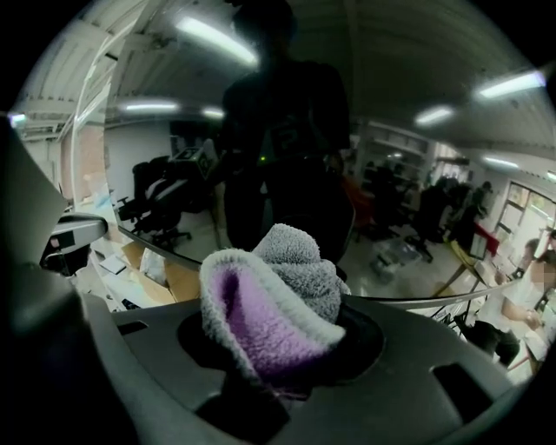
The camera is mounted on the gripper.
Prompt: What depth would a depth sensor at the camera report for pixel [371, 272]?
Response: 135 centimetres

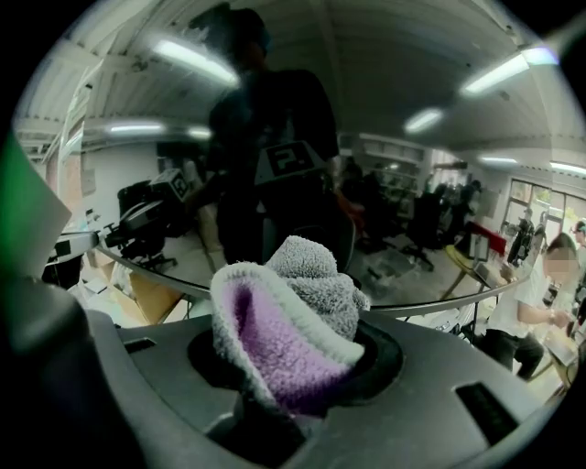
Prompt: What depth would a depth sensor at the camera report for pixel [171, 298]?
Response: 49 centimetres

